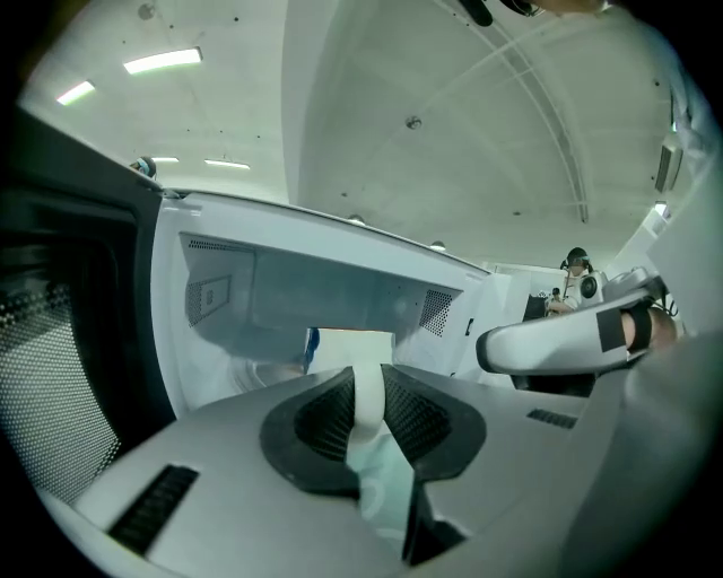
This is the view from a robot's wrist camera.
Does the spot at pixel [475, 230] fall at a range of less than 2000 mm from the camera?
no
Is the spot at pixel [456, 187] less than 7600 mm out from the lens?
yes
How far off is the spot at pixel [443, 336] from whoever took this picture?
The depth of the spot at pixel [443, 336] is 198 mm.
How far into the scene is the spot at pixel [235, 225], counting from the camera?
The spot at pixel [235, 225] lies at roughly 99 mm from the camera.
